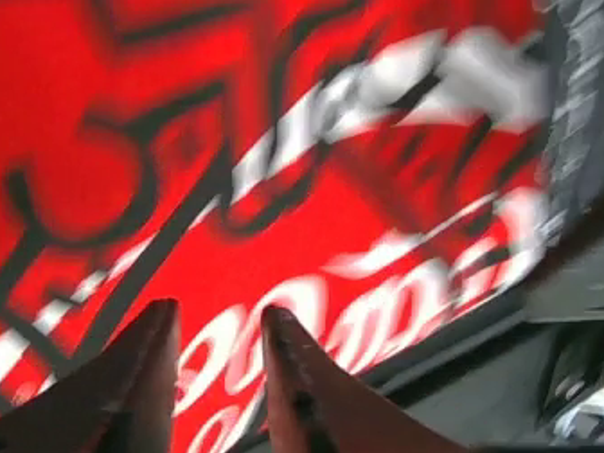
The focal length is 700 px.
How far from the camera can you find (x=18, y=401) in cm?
18.2

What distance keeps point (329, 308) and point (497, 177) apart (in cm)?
8.9

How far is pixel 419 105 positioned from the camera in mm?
243

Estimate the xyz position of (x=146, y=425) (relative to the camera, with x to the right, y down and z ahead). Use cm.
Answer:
(-2.2, 2.8, 9.7)

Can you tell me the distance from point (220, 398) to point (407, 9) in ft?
0.46

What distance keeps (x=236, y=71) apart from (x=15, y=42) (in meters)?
0.06

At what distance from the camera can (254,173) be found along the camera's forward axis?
0.667 feet

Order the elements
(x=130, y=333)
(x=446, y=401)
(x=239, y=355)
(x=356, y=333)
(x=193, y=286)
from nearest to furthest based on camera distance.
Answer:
(x=130, y=333) → (x=193, y=286) → (x=239, y=355) → (x=356, y=333) → (x=446, y=401)

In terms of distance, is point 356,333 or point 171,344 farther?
point 356,333

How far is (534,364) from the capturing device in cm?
44.9

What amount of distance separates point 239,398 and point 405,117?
111mm

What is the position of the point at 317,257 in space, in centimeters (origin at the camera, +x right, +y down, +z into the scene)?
(0.5, 1.1, 23.6)

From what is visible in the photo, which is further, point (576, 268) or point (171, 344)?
point (576, 268)

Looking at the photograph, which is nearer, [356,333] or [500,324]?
[356,333]

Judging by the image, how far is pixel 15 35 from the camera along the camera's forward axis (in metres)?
0.14

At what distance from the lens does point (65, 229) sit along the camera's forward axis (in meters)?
0.17

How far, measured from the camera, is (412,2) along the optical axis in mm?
224

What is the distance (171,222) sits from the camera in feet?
0.62

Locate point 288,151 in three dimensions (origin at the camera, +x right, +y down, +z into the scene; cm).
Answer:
(-0.4, -2.2, 20.9)

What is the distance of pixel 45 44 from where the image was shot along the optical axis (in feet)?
0.48

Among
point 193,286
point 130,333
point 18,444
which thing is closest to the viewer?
point 18,444

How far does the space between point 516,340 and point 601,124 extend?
0.13m

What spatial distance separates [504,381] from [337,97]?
27.6 cm
